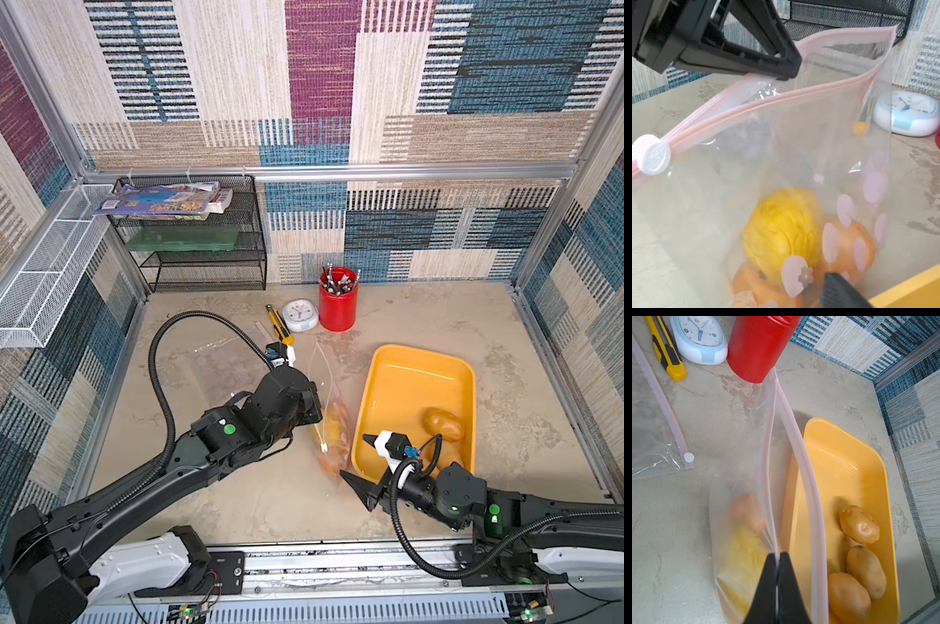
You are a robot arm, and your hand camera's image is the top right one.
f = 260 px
- Depth check: is the surface at (921, 56) in front of the rough yellow potato at (782, 231) from the camera's point of view?
- no
- Is the white slider at (650, 154) nearer than 60 millimetres to the camera or not?
- no
- Which one is closer up, the surface at (896, 202) or the surface at (929, 298)?
- the surface at (929, 298)
- Which object, the surface at (908, 187) or the surface at (933, 245), has more distance to the camera?
- the surface at (908, 187)
- How far does the surface at (893, 16) lie from the point of view of this shot?
- approx. 635 millimetres
